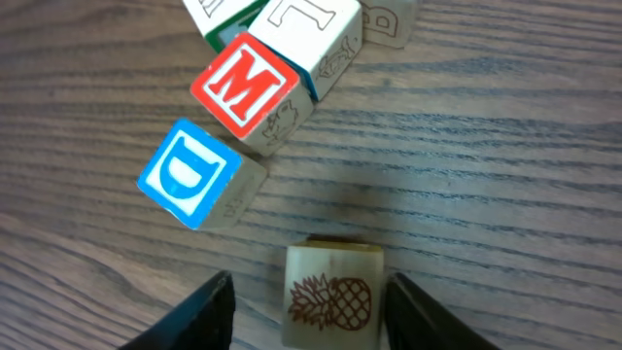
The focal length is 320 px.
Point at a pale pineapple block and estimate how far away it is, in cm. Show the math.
Pixel: (333, 270)
Edges: (285, 293), (381, 299)
Apparent span = sqrt((381 - 285)^2 + (299 - 293)^2) = 96 px
Actual span ≈ 2.9 cm
Depth = focal length * actual span / apparent span = 320 * 2.9 / 96 = 9.7 cm
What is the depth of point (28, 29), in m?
0.174
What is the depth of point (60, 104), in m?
0.162
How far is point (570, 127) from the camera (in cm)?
11.8
